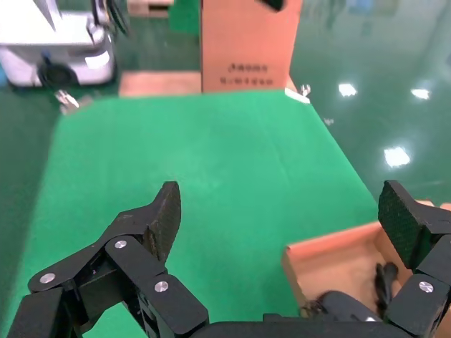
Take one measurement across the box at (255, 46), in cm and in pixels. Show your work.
True size ≈ 39.2 cm
Edges: (202, 46), (293, 46)
Size in pixels = 293 − 202 = 91 px
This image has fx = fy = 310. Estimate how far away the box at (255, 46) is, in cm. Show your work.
Distance from the camera = focal length × true size / size in pixels = 310 × 39.2 / 91 = 133.5 cm
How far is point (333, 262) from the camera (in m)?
0.49
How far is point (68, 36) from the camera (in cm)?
175.5
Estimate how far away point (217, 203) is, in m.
0.55
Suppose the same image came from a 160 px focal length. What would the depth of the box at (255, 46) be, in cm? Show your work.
Distance from the camera = focal length × true size / size in pixels = 160 × 39.2 / 91 = 68.9 cm
